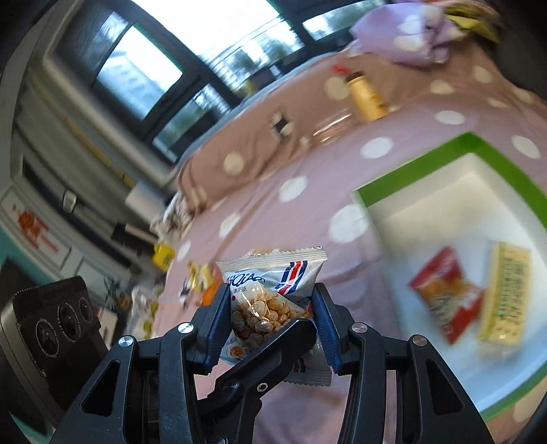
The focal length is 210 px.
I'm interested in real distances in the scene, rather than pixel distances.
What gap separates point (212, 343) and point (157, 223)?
798mm

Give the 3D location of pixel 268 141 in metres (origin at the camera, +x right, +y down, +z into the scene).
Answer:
(-0.011, -0.272, 0.581)

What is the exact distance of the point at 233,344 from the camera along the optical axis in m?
0.107

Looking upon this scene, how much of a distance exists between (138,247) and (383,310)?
1.500 metres

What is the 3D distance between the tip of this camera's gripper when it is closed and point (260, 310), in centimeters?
2.9

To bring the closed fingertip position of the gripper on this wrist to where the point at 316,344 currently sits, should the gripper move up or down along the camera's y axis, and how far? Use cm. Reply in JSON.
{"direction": "down", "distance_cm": 2.2}

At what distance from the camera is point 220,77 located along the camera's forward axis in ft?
3.059

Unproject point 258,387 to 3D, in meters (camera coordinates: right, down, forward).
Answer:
(-0.006, 0.064, 0.071)

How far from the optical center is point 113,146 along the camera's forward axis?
40.27 inches

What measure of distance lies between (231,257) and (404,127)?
0.466 m

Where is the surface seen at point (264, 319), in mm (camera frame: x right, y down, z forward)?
(-4, 43, 100)

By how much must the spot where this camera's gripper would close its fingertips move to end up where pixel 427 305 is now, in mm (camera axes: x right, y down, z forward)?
(145, 31, 23)

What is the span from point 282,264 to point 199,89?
126.0 cm

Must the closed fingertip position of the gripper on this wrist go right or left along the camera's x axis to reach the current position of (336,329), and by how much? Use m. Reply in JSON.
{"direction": "right", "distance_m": 0.025}

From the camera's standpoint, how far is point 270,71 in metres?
0.976

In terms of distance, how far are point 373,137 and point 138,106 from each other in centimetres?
139.4

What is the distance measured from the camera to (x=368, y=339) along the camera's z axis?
0.221ft

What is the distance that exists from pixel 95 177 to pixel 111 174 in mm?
182

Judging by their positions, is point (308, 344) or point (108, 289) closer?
point (308, 344)

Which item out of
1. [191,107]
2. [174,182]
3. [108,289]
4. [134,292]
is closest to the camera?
[134,292]

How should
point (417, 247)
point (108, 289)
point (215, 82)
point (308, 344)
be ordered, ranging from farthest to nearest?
point (108, 289)
point (215, 82)
point (417, 247)
point (308, 344)

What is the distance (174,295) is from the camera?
498mm

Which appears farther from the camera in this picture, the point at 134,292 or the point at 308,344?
the point at 134,292

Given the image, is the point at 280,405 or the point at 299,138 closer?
the point at 280,405

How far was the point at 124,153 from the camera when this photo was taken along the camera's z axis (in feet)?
3.565

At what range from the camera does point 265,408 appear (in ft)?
0.636

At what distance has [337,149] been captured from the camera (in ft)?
1.453
